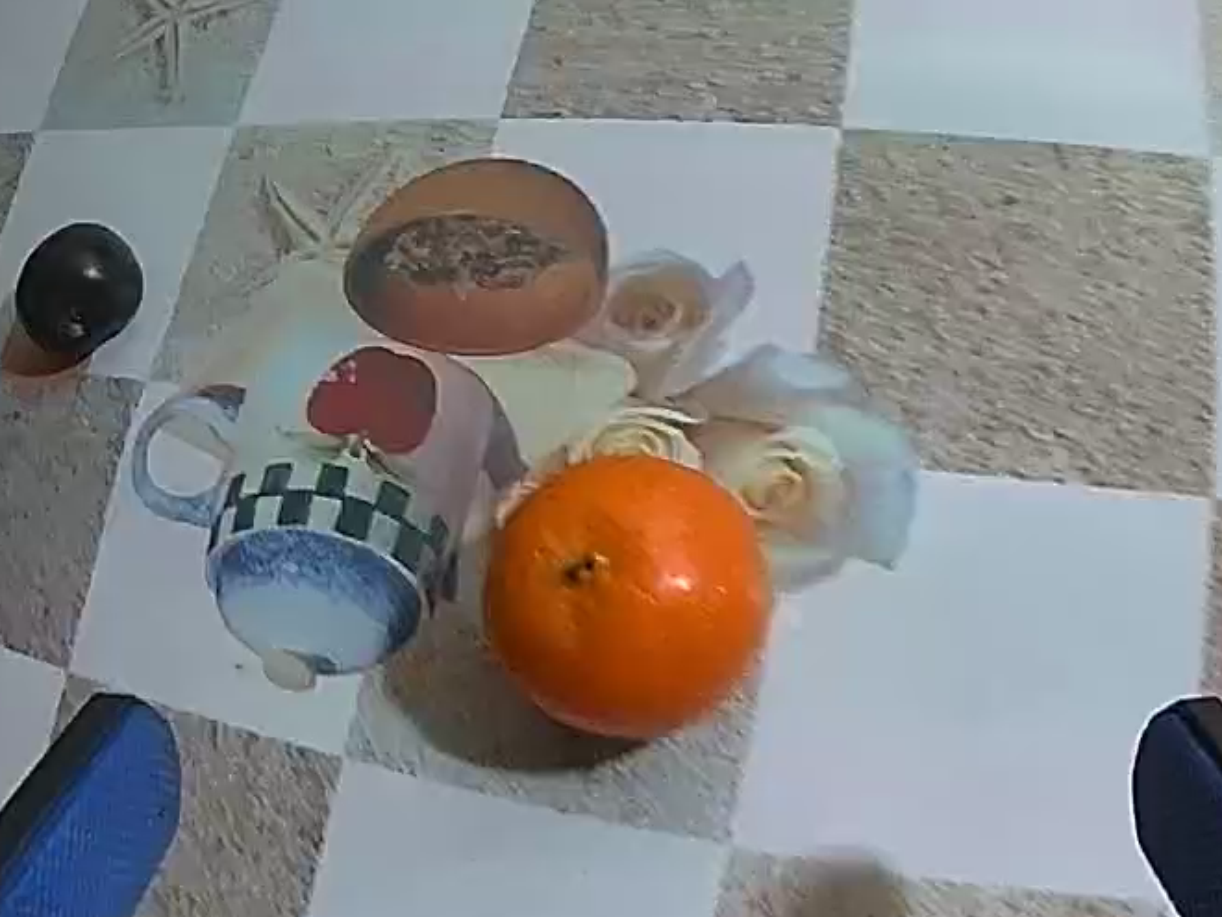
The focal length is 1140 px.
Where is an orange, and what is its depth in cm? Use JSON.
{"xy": [628, 575], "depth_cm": 14.3}
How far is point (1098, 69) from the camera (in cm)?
18.9
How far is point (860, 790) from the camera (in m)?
0.157
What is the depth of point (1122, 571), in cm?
15.9
